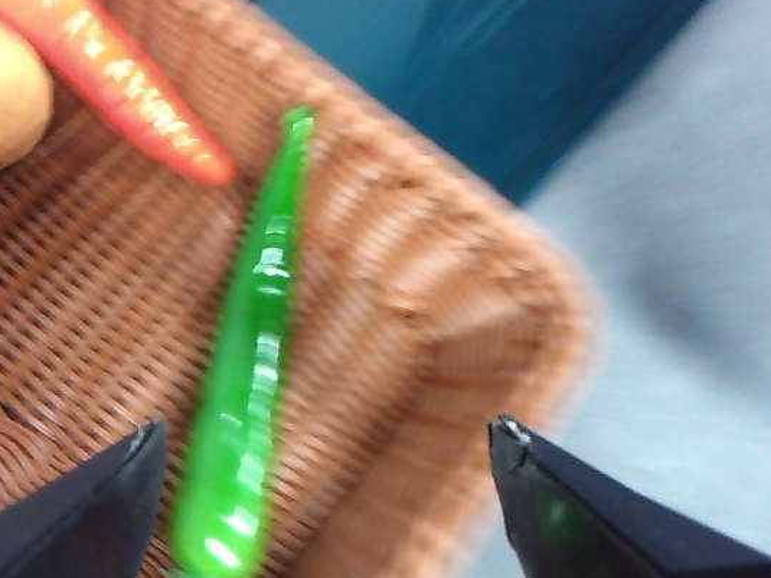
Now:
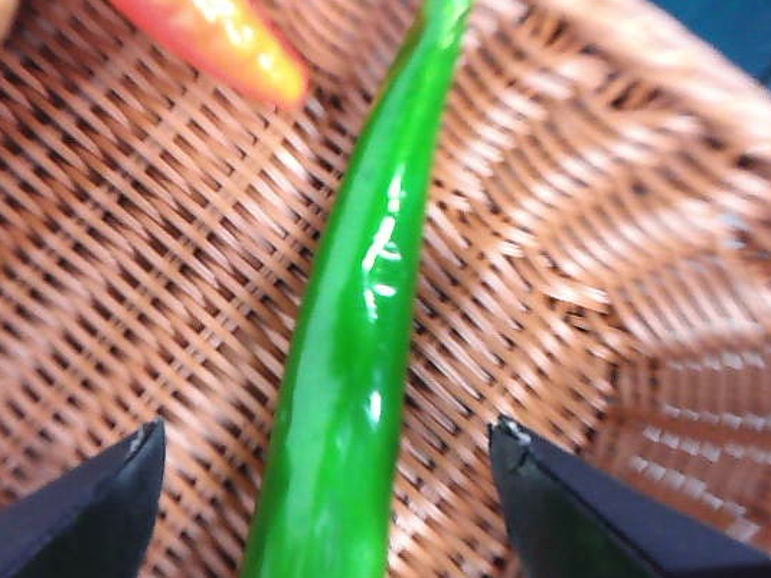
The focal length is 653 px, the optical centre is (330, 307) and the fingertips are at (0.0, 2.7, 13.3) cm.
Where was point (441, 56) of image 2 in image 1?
[298, 157]
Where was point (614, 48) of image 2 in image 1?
[396, 154]
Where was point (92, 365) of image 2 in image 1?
[89, 346]
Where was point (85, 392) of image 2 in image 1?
[84, 364]
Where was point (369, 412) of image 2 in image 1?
[267, 368]
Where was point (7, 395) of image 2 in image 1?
[32, 365]
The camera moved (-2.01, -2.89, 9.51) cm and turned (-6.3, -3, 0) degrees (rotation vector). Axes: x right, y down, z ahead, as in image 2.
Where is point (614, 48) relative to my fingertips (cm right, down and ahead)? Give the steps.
Same point in image 1: (396, 154)
Lens distortion: small
Corrected for the turn = (396, 154) rotated by (6.3, 3, 0) degrees = (434, 75)
Disparity in x = 434 - 614 = -180 px
Pixels from centre = 434 - 330 = 104 px
Depth = (focal length · move right - pixels from centre · move ahead) / disparity = (653 · (-2.01) - 104 · 9.51) / (-180) = (-1312.53 - 989.04) / (-180) = -2301.57 / (-180) = 12.8 cm
Right of the camera = (x - centre x) · depth / focal length = (614 - 330) · 12.8 / 653 = 5.6 cm
Down from the camera = (y - centre y) · depth / focal length = (48 - 307) · 12.8 / 653 = -5.1 cm
From the fingertips = (right, down, depth) - fingertips = (5.6, -5.1, 12.8) - (0.0, 2.7, 13.3) = (5.6, -7.8, -0.5) cm
If I closed now, would that point be between the fingertips? no
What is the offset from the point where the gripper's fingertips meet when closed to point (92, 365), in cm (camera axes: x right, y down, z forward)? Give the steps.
Same point in image 1: (89, 346)
Lens distortion: small
Corrected for the turn = (89, 346) rotated by (6.3, 3, 0) degrees = (127, 274)
Disparity in y = 274 - 365 = -91 px
Pixels from centre = 274 - 307 = -33 px
Depth = (focal length · move down - pixels from centre · move ahead) / disparity = (653 · (-2.89) - (-33) · 9.51) / (-91) = (-1887.17 - (-313.83)) / (-91) = -1573.34 / (-91) = 17.3 cm
Right of the camera = (x - centre x) · depth / focal length = (92 - 330) · 17.3 / 653 = -6.3 cm
Down from the camera = (y - centre y) · depth / focal length = (365 - 307) · 17.3 / 653 = 1.5 cm
From the fingertips = (right, down, depth) - fingertips = (-6.3, 1.5, 17.3) - (0.0, 2.7, 13.3) = (-6.3, -1.2, 4.0) cm
If I closed now, would that point be between the fingertips? no
